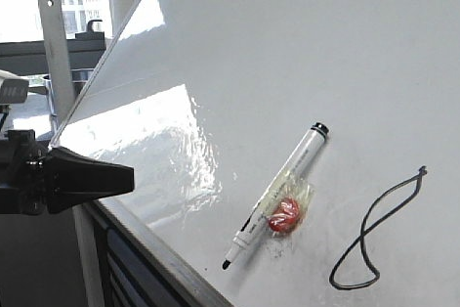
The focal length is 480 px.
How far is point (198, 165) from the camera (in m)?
0.506
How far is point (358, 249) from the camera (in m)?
0.320
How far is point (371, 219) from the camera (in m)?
0.323
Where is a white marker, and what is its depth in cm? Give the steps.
Position in the image: (313, 139)
Opposite edges: (223, 268), (323, 125)
Apparent size = √((323 − 223)² + (268 − 125)²) = 174 px
Actual size ≈ 14.3 cm
Distance = focal length × actual size / apparent size = 480 × 14.3 / 174 = 39.4 cm
